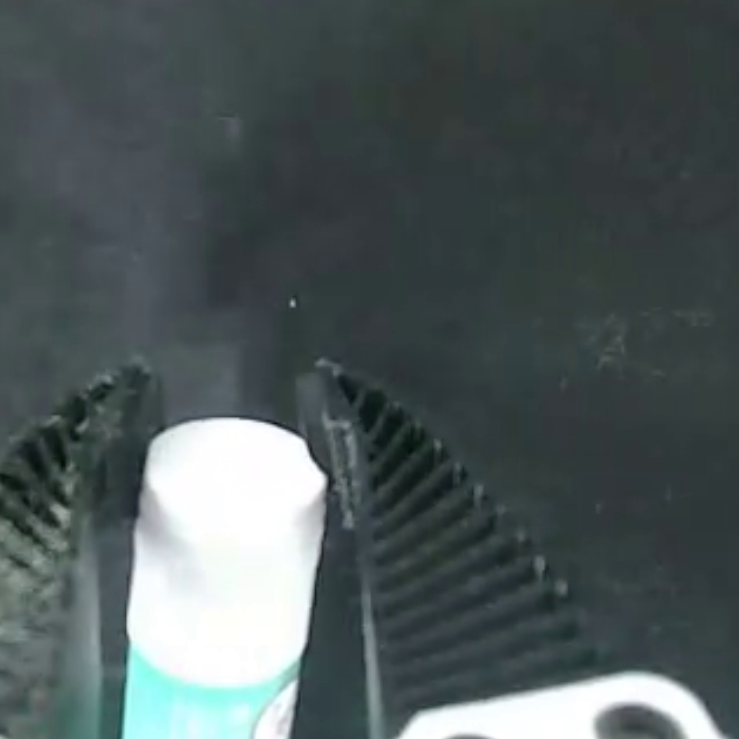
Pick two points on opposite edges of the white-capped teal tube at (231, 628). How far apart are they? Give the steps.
True size ≈ 2.2 cm
Endpoints: (128, 621), (308, 634)
Size in the image = √((308 - 128)² + (634 - 621)²) = 180 px
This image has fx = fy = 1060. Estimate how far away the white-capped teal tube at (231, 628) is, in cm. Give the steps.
Depth = focal length · true size / size in the image = 1060 · 2.2 / 180 = 13.0 cm
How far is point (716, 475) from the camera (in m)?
0.149
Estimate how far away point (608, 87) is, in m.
0.133
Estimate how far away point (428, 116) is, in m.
0.133
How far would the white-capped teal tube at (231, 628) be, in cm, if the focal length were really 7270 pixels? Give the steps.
Depth = focal length · true size / size in the image = 7270 · 2.2 / 180 = 88.9 cm
